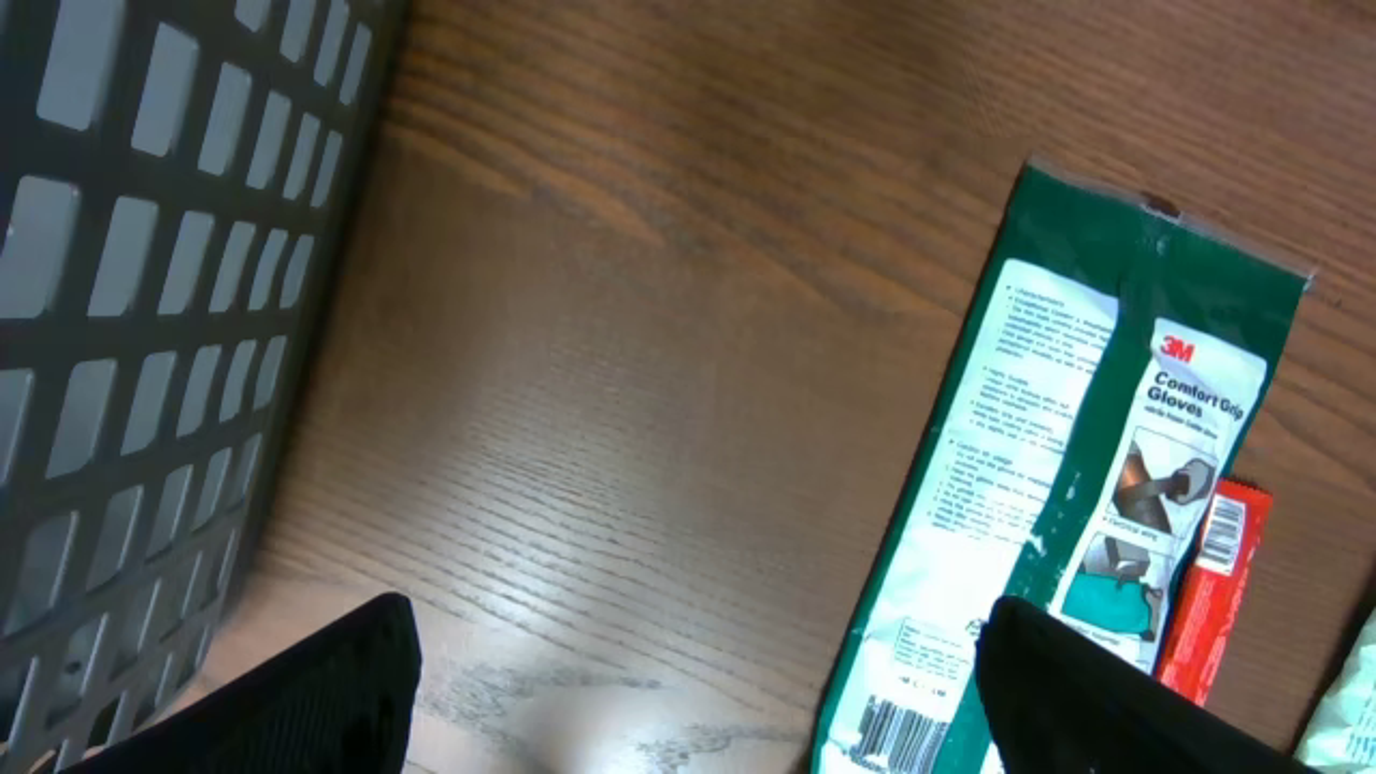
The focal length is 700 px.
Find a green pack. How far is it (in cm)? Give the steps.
Pixel: (1125, 332)
Edges: (914, 461), (1179, 561)
Size in the image = √((1179 − 914)² + (561 − 461)²) = 283 px
True size ≈ 12.1 cm
Distance from the camera = focal length × true size ÷ size in the image = 700 × 12.1 ÷ 283 = 29.9 cm
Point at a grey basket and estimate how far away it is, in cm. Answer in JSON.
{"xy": [188, 106], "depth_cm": 15.2}
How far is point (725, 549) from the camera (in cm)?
30.5
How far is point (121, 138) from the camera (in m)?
0.136
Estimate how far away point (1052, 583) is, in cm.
29.5
